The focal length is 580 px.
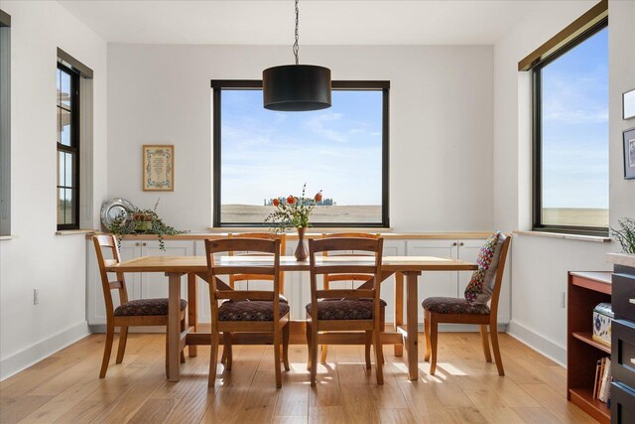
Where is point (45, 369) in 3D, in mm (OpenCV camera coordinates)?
(-1895, 1097, 4066)

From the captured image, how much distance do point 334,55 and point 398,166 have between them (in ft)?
4.19

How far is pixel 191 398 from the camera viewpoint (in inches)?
135

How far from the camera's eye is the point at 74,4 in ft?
15.5

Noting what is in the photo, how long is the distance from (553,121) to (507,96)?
80cm

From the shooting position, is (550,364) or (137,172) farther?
(137,172)

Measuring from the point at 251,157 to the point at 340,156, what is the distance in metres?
0.92

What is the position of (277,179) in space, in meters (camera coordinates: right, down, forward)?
(-0.41, -0.34, 6.02)

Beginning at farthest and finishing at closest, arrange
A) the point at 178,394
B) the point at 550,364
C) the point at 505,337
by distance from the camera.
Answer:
the point at 505,337, the point at 550,364, the point at 178,394

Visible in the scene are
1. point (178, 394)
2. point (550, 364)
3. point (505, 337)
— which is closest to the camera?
point (178, 394)

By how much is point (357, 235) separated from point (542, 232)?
1451 mm

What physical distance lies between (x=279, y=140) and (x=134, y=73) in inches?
61.8

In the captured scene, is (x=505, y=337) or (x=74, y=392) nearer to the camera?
(x=74, y=392)

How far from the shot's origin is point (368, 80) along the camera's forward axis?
5.86 metres

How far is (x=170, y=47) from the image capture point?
581 centimetres

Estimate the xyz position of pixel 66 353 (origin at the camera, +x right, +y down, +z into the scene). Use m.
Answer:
(-1.97, 1.11, 4.59)

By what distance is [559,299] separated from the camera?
431cm

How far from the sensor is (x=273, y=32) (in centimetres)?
545

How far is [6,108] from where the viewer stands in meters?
3.97

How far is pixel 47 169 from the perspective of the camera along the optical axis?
14.9 ft

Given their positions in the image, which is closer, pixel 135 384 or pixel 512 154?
pixel 135 384

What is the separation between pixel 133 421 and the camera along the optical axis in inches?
120

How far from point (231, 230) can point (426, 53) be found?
2621 millimetres
